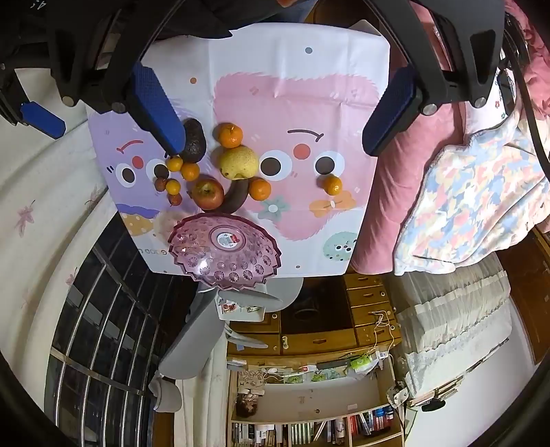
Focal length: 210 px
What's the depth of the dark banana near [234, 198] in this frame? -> 44 centimeters.
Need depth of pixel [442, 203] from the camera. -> 63 centimeters.
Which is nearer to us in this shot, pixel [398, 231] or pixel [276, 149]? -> Pixel [276, 149].
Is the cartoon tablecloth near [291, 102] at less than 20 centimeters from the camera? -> No.
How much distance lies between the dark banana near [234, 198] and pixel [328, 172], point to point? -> 21 centimeters.
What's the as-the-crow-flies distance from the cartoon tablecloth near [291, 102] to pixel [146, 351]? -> 108 centimeters.
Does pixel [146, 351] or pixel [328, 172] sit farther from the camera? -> Pixel [146, 351].
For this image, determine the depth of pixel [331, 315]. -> 161 centimeters.
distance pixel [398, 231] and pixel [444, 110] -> 48 centimeters.
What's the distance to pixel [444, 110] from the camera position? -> 43 centimeters.
